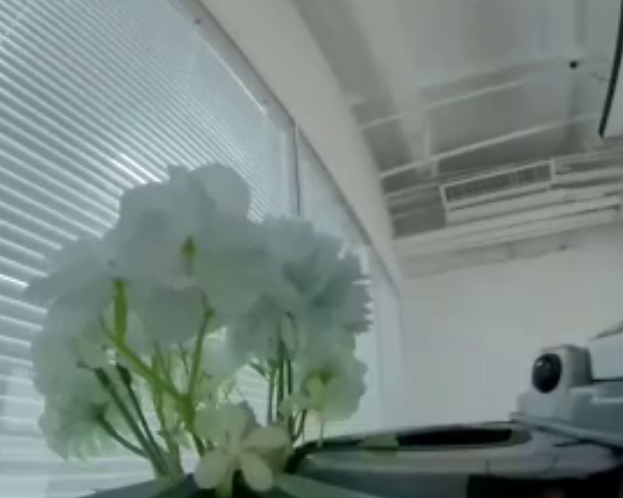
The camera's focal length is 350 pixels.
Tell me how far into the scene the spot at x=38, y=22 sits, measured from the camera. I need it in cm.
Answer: 42.1 centimeters
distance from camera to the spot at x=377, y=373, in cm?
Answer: 183.9 centimeters
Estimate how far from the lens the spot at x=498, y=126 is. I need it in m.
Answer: 2.863 meters
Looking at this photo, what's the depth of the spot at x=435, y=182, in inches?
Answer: 129.8 inches
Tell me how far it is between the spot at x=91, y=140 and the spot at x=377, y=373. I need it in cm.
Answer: 174.8 centimeters
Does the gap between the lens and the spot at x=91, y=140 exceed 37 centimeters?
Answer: yep
